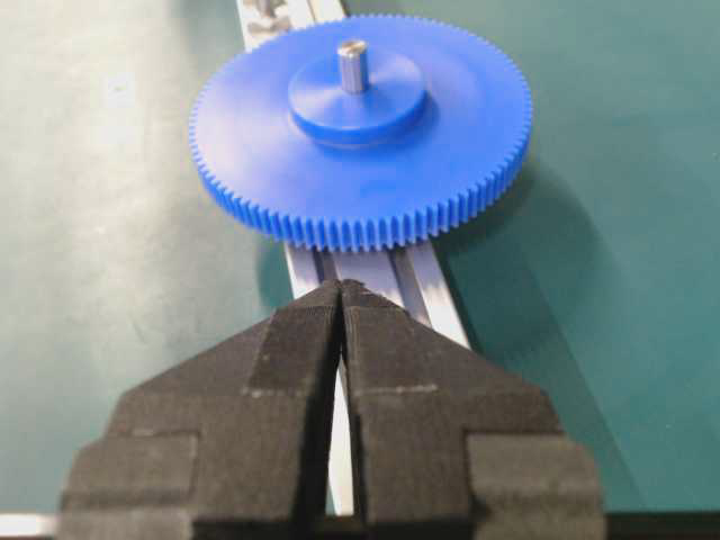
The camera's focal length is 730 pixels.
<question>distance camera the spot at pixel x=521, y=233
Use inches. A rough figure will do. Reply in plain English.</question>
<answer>Roughly 13 inches from the viewpoint.</answer>
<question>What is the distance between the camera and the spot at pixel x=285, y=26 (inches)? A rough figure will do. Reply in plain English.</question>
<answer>16 inches or so.</answer>
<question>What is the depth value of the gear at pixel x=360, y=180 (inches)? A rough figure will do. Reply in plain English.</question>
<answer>Looks like 12 inches.</answer>
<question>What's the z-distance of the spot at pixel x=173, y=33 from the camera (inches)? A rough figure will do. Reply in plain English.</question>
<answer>I'd estimate 19 inches.</answer>
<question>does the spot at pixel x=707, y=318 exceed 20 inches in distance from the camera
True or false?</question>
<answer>False.</answer>
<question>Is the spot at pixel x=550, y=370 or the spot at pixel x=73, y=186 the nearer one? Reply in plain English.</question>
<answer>The spot at pixel x=550, y=370 is closest.</answer>
